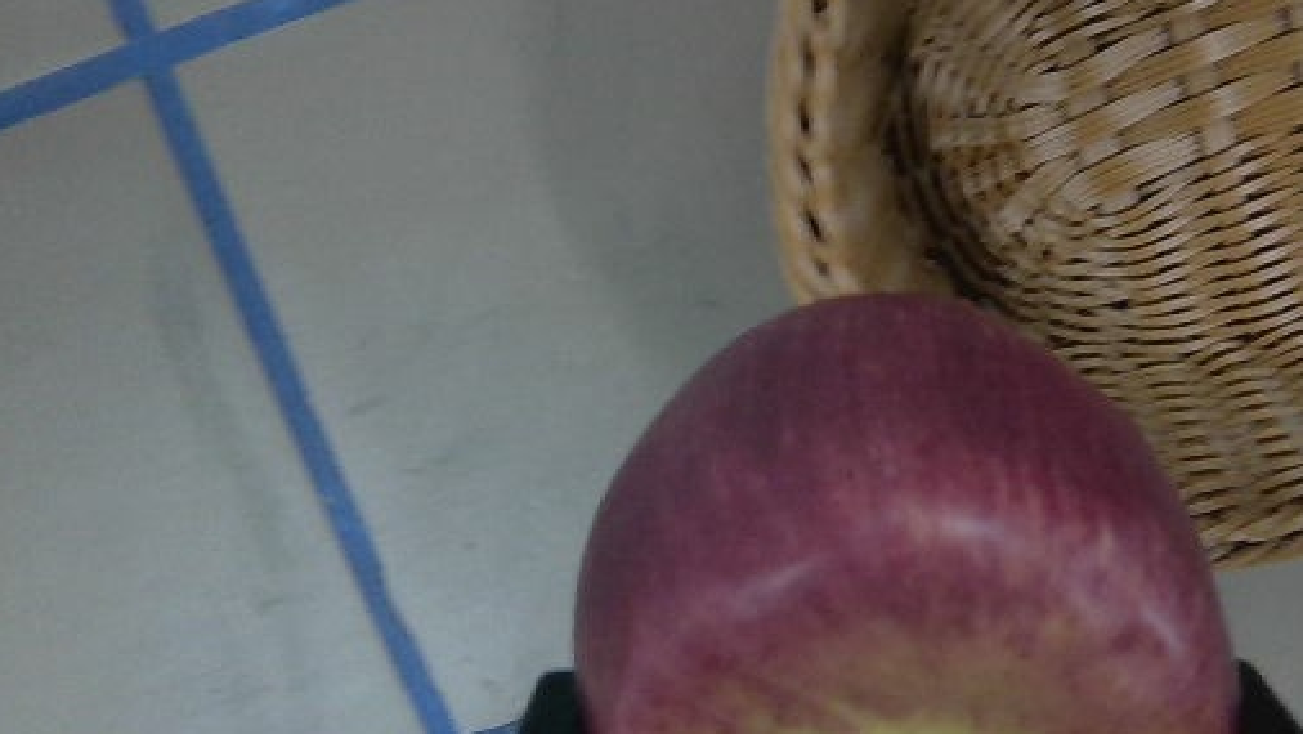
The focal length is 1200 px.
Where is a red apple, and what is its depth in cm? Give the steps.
Location: (905, 650)
Endpoints: (580, 598), (1216, 598)
Size in the image = 1216 − 580 = 636 px
True size ≈ 7.0 cm
Depth = focal length × true size / size in the image = 1200 × 7.0 / 636 = 13.2 cm
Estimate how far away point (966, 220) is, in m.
0.359
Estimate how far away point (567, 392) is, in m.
0.369
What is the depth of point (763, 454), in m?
0.130
